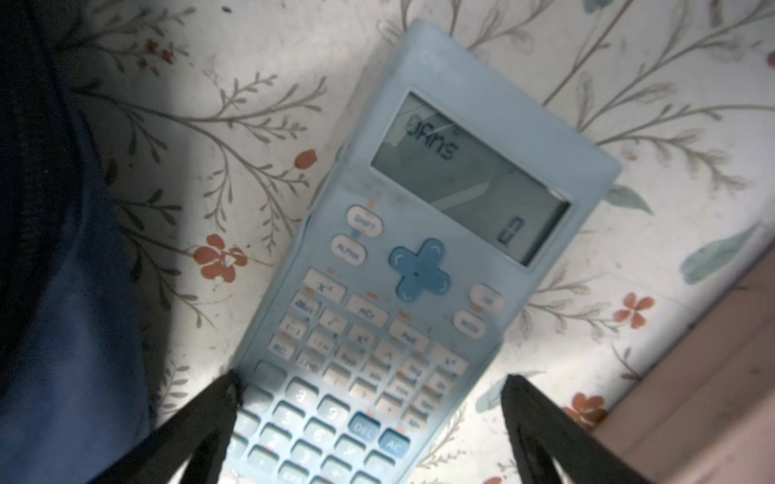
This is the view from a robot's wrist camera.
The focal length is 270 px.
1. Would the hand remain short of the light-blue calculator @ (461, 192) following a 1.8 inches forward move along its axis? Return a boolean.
False
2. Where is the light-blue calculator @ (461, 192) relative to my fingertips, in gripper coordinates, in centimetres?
Right: 2.8 centimetres, then up: 6.1 centimetres, then forward: 1.9 centimetres
